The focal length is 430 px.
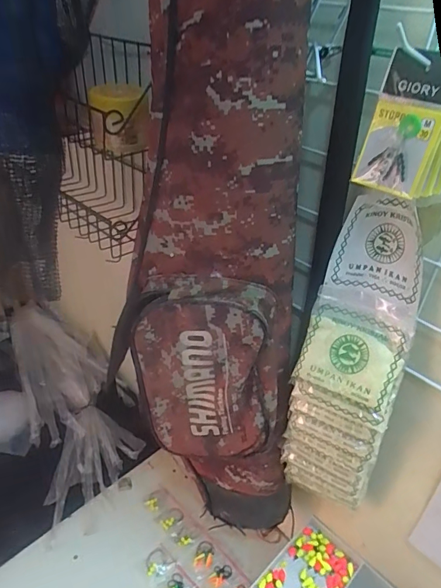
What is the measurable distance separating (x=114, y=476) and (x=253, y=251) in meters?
0.56

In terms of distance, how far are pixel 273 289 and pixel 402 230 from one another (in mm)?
127

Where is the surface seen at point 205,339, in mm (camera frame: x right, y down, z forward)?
(-16, 46, 434)

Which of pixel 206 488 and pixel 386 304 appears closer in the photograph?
pixel 386 304

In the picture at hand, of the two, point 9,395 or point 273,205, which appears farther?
point 9,395

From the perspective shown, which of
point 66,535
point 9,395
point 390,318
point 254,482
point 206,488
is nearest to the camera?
point 390,318

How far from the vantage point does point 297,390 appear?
46.1cm

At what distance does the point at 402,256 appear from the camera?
390mm

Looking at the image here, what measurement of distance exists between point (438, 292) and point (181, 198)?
9.72 inches

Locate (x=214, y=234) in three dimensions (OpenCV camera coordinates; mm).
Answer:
(-6, -55, 400)

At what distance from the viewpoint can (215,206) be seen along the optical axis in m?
0.39

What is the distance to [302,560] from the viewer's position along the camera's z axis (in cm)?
60.5

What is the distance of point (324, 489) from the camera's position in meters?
0.53

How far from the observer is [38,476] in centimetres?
75.6

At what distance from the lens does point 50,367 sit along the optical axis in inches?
35.13

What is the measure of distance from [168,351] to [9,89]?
1.331ft

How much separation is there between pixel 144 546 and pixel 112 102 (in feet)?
2.10

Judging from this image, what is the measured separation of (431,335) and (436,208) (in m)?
0.12

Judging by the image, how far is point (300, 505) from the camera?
62.9 centimetres

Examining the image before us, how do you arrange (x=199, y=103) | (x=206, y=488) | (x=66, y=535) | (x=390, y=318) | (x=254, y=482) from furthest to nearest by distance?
(x=66, y=535) → (x=206, y=488) → (x=254, y=482) → (x=390, y=318) → (x=199, y=103)

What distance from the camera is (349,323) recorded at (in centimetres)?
43.1

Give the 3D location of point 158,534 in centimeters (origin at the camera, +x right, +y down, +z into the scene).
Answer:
(-9.9, 38.7, 69.7)

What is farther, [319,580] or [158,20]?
[319,580]
